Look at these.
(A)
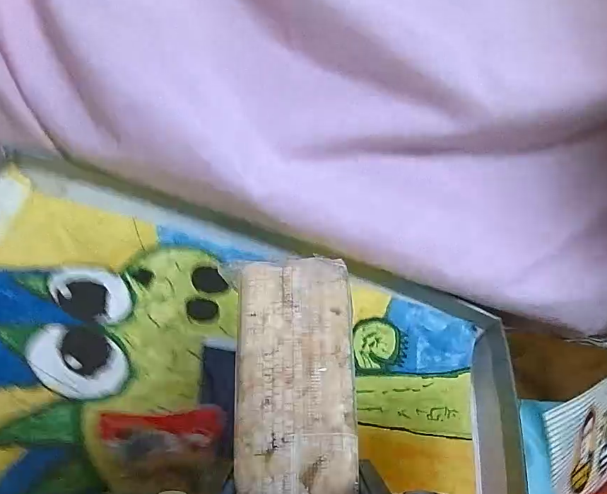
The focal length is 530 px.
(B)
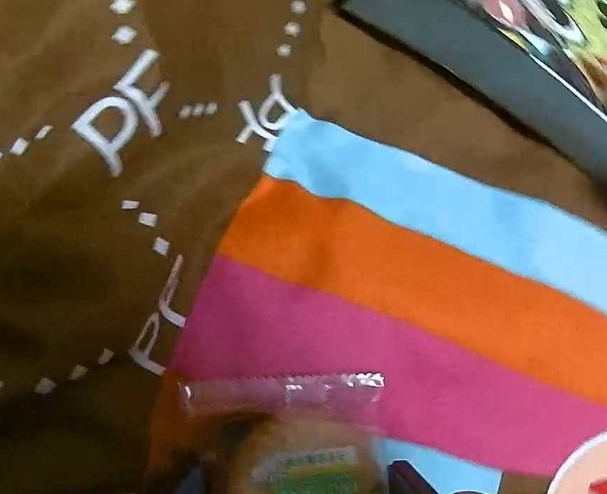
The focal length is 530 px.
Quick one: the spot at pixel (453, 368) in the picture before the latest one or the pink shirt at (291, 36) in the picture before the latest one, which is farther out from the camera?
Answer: The spot at pixel (453, 368) in the picture before the latest one.
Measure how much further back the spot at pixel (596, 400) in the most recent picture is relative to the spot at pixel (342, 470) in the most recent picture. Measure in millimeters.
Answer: Approx. 63 mm.
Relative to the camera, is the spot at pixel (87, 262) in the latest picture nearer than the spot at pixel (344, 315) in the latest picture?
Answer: Yes.
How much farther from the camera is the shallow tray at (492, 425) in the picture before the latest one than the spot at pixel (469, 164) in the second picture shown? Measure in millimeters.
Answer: 61 mm.
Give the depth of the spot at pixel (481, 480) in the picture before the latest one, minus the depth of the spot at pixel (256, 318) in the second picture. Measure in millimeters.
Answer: 105 mm.
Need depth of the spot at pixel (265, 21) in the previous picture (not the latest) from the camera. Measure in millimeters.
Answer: Approx. 282 mm.
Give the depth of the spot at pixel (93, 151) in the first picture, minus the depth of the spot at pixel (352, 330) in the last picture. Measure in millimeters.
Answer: 119 mm.
